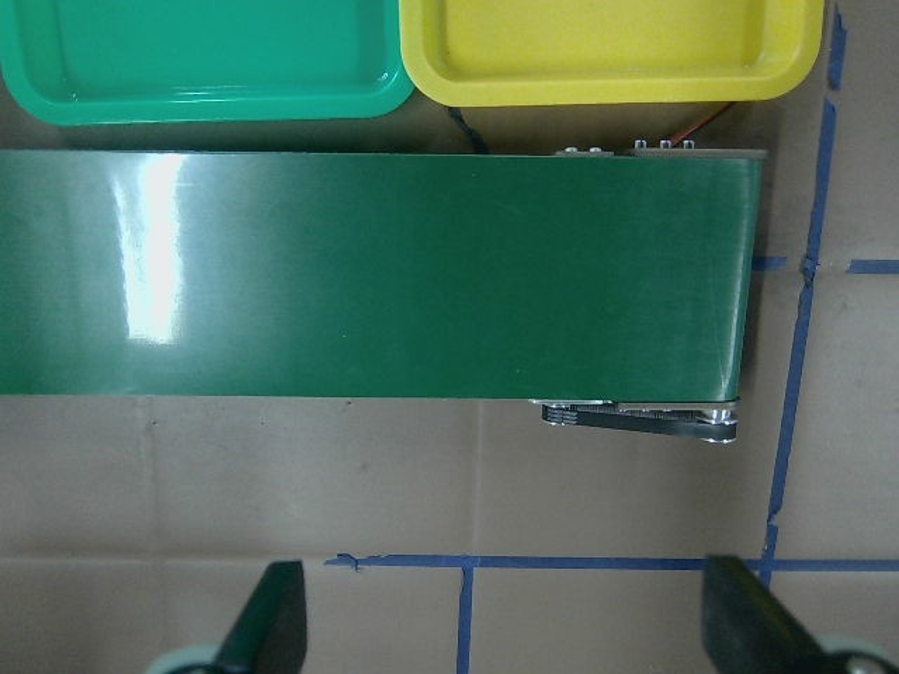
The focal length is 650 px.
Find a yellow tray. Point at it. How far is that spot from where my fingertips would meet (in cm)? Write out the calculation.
Where the fingertips would meet: at (501, 576), depth ≈ 16.0 cm
Yellow tray: at (472, 52), depth ≈ 42.7 cm
Ahead = object depth - fingertip depth = 42.7 - 16.0 = 26.7 cm
Right of the fingertips ≈ -0.1 cm
Down from the fingertips ≈ -24.4 cm
Straight-line distance = sqrt(ahead^2 + right^2 + down^2) = sqrt(26.7^2 + (-0.1)^2 + (-24.4)^2) = 36.2 cm
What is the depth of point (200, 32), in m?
0.420
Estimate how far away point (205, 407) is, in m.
0.481
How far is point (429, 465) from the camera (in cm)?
49.3
